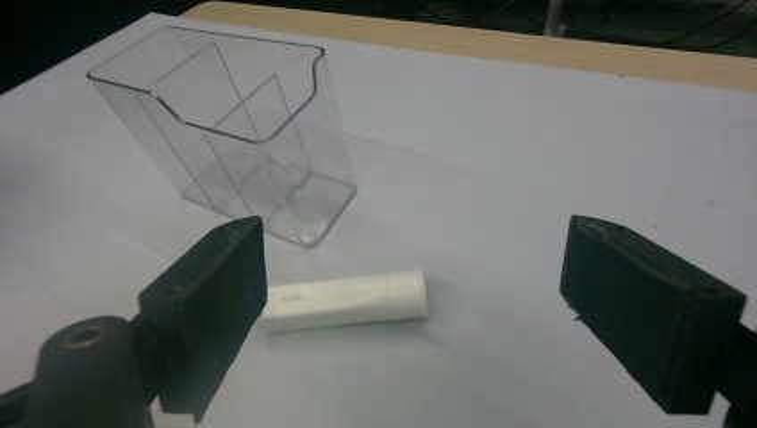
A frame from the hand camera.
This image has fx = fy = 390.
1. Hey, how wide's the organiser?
0.155 m
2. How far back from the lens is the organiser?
0.250 m
